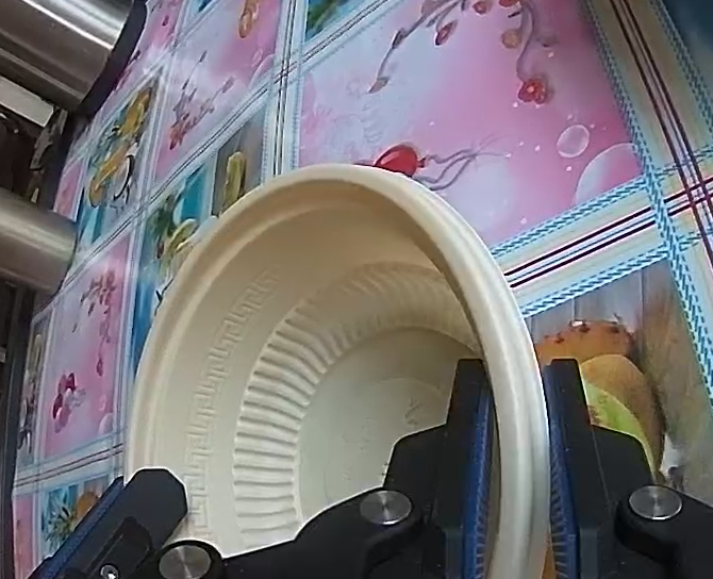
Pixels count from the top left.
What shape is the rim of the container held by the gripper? The container's rim is round.
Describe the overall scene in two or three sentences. A black gripper with blue inner pads is holding the rim of a pale container with a ribbed interior. Beneath it is a colorful patterned covering with pink panels, fruit pictures and plaid-like bands. Shiny metallic objects are partly visible at the upper left.
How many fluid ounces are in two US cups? 16 fluid ounces
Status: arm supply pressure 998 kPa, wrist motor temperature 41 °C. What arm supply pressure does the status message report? 998 kPa
What's the camera's distance to the point at <135, 340>? 33.1 cm
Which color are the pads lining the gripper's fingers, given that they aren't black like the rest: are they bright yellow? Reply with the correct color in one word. Blue
